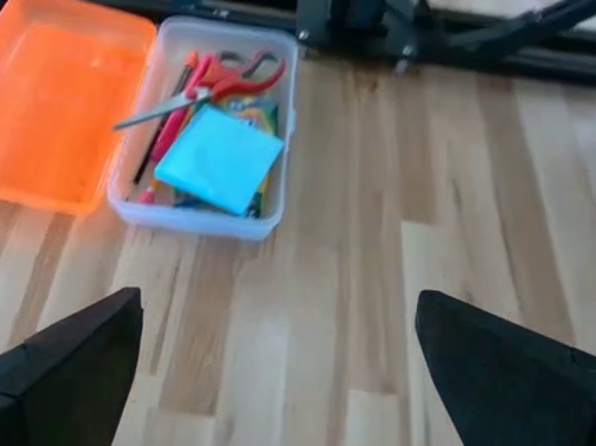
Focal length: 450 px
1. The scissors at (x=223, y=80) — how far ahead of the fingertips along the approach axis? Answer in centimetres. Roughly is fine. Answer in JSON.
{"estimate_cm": 34}
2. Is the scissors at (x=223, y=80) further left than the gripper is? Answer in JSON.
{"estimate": true}
